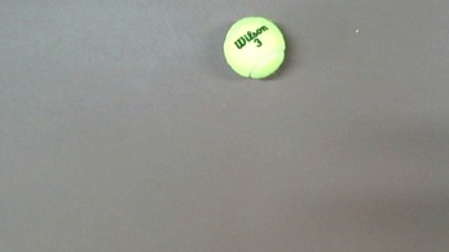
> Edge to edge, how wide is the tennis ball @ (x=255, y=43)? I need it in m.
Close to 0.067 metres.
